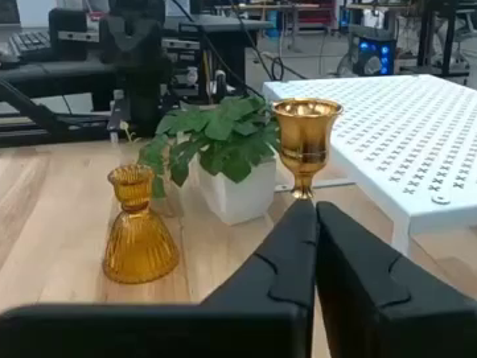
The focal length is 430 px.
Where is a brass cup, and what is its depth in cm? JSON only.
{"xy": [304, 122], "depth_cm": 18.3}
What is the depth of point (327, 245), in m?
0.084
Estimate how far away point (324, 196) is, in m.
0.532
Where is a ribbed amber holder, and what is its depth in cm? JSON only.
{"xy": [143, 255], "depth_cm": 38.1}
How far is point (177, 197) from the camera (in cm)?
52.6
